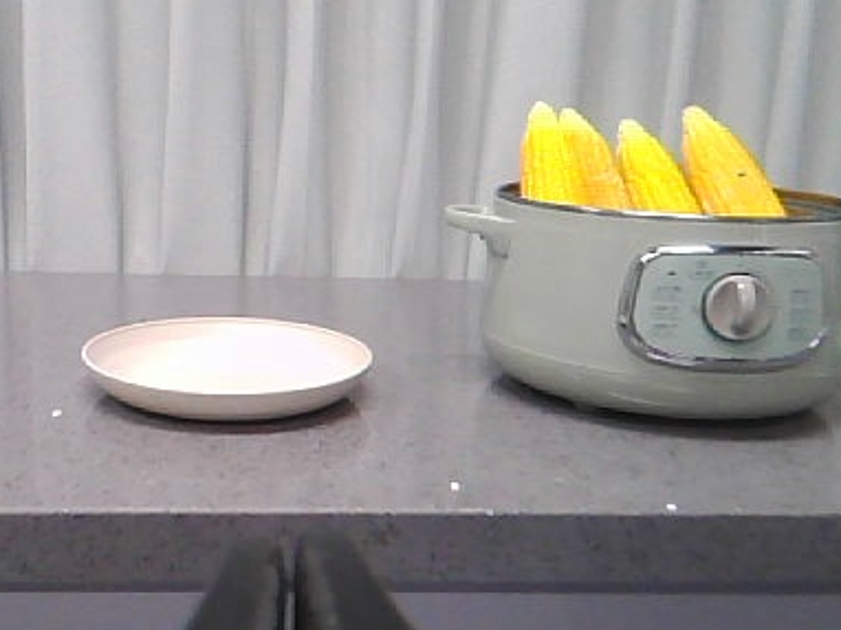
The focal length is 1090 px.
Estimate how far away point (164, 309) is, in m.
0.976
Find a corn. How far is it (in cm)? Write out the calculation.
Pixel: (732, 183)
Edges: (692, 185), (750, 153)
Apparent span = √((750 - 692)² + (185 - 153)²) = 66 px
Actual span ≈ 4.6 cm
Distance = focal length × actual span / apparent span = 1090 × 4.6 / 66 = 76.0 cm
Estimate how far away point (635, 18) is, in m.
1.125
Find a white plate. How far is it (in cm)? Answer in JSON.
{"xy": [183, 368], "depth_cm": 76.5}
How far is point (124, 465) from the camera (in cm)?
59.8
